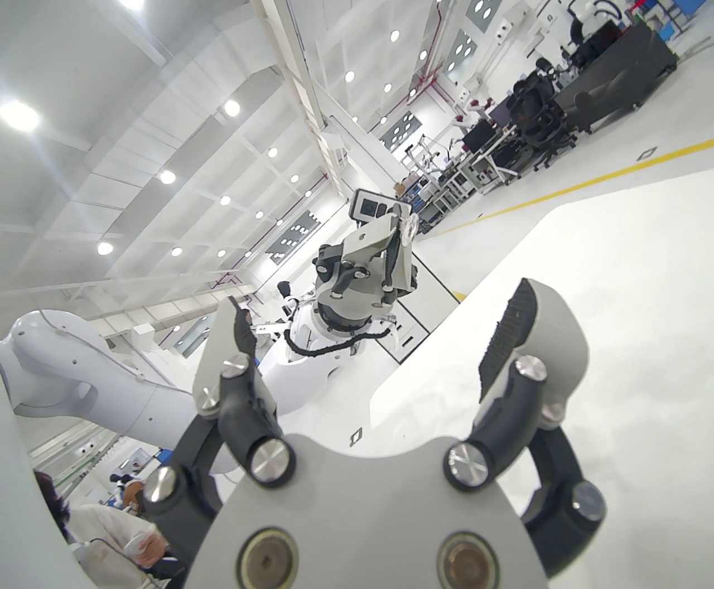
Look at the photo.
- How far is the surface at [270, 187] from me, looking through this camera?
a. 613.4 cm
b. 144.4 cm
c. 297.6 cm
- a. 613.4 cm
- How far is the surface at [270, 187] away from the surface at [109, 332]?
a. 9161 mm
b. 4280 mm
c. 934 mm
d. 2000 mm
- b. 4280 mm
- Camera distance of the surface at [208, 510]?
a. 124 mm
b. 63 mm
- b. 63 mm
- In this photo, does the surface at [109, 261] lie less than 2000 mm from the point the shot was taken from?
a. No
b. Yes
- a. No
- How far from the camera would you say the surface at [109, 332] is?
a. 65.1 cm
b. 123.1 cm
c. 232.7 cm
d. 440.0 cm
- d. 440.0 cm
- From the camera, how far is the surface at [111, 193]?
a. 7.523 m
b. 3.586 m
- b. 3.586 m
